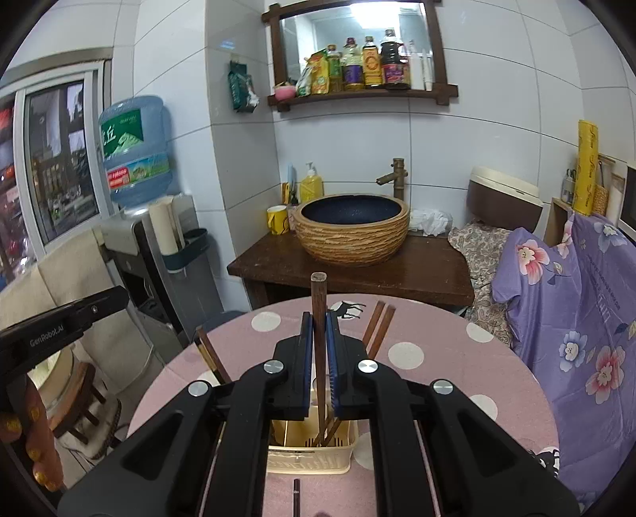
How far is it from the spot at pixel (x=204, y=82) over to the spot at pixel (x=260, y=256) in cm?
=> 65.3 cm
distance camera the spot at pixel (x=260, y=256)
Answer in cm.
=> 86.1 cm
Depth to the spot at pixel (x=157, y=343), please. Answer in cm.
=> 92.7 cm
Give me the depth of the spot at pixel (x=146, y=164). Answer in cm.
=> 61.5 cm
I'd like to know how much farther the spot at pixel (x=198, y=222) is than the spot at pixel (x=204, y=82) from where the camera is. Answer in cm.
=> 28.6 cm
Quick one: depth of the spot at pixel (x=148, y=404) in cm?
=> 33.3 cm
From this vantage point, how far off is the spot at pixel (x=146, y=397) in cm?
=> 34.6 cm
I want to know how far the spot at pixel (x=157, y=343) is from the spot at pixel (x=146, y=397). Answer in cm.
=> 72.4 cm
